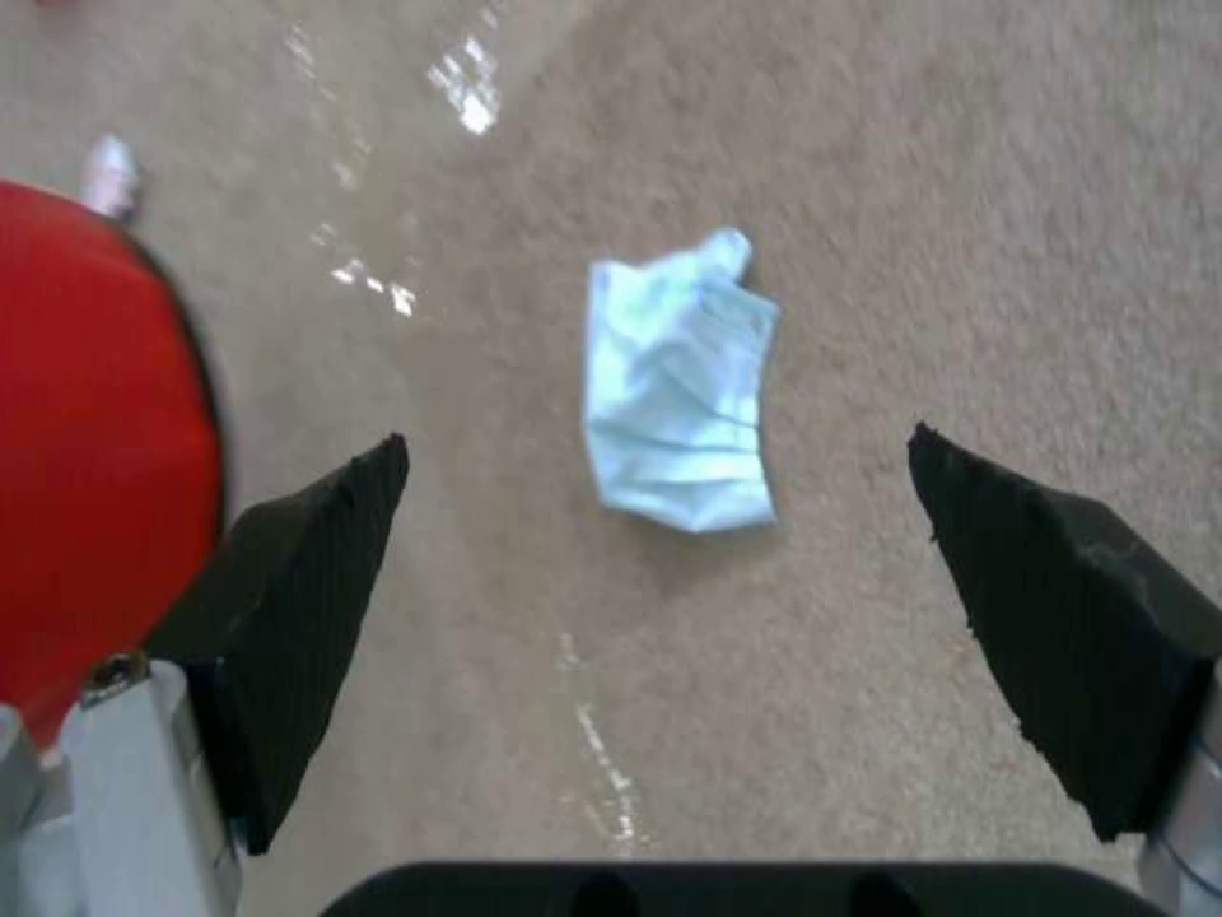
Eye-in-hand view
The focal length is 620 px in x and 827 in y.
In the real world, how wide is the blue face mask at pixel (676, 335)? 7.8 cm
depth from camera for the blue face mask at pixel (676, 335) 26.9 cm
